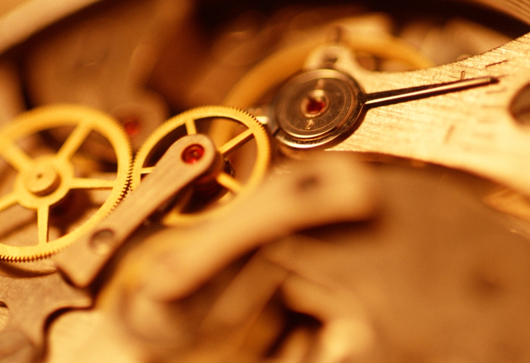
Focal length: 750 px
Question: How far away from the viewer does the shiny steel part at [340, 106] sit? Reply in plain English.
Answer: The shiny steel part at [340, 106] is at a depth of 3.4 centimetres.

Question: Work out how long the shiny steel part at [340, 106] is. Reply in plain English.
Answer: The actual length of the shiny steel part at [340, 106] is close to 1.0 centimetres.

